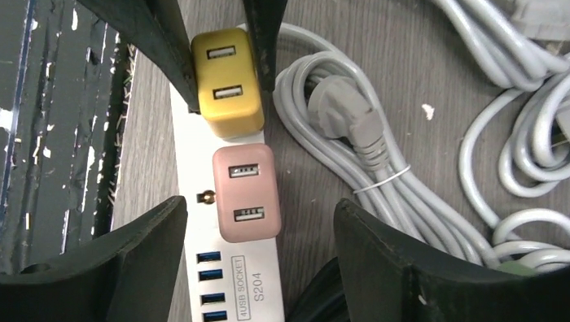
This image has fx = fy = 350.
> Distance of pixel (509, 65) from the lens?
About 19.9 centimetres.
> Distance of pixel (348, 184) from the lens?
About 21.7 centimetres.
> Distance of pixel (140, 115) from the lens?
About 22.0 centimetres.
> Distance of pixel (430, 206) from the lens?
About 20.9 centimetres.
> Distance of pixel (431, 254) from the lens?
About 8.9 centimetres.
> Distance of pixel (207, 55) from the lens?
About 14.8 centimetres.
